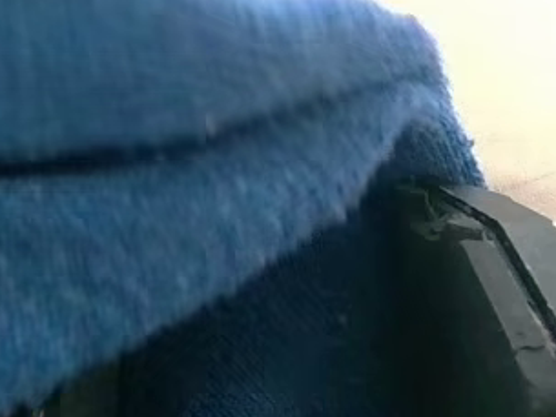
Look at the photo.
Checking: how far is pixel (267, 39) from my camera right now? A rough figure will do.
6 cm
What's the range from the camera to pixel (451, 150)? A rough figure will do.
8 cm
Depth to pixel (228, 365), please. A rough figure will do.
8 cm
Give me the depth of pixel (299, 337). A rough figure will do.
8 cm
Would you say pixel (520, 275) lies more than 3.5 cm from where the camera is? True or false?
True
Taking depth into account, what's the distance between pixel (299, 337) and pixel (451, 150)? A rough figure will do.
3 cm
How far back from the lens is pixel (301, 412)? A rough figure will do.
8 cm
